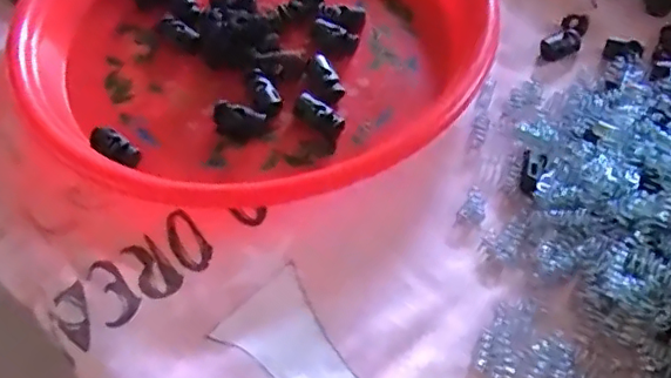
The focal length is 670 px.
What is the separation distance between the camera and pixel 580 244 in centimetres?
28.3

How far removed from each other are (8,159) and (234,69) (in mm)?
119

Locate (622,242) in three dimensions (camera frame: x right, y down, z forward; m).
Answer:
(0.118, 0.022, 0.274)

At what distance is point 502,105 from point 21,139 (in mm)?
240

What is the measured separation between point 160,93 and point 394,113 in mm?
125

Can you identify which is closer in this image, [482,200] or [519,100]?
[482,200]

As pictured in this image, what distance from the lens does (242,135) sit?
0.332 m

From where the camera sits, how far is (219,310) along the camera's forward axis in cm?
28.2

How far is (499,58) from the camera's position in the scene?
1.193ft

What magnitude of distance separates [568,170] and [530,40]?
0.100m

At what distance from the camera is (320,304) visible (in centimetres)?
28.3

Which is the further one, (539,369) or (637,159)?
(637,159)

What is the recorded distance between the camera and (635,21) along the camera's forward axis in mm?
377

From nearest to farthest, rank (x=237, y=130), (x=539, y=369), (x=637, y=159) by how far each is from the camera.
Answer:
1. (x=539, y=369)
2. (x=637, y=159)
3. (x=237, y=130)

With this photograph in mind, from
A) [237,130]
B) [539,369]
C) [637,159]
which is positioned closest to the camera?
[539,369]

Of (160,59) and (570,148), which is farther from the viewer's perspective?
(160,59)

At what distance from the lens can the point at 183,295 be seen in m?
0.287

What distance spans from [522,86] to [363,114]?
0.283ft

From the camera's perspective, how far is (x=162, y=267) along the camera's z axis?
0.297 metres

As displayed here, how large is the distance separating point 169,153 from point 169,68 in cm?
5.5

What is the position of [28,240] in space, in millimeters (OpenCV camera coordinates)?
(-139, 23, 301)

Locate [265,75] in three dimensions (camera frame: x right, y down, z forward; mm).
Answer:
(-37, -60, 351)

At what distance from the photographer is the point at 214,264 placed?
0.297m
